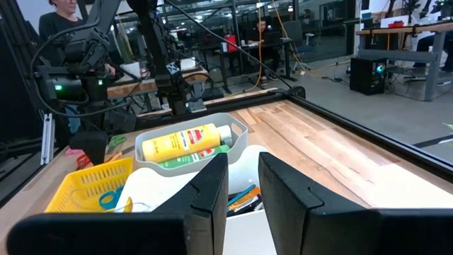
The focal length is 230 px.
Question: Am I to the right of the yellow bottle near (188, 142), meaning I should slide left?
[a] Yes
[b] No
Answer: [a] Yes

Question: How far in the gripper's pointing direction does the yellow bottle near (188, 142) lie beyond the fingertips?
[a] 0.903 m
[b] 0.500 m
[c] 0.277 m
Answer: [c] 0.277 m

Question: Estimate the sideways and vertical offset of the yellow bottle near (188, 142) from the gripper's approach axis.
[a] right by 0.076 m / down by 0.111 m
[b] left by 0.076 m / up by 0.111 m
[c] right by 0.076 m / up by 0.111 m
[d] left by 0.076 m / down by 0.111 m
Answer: [d] left by 0.076 m / down by 0.111 m

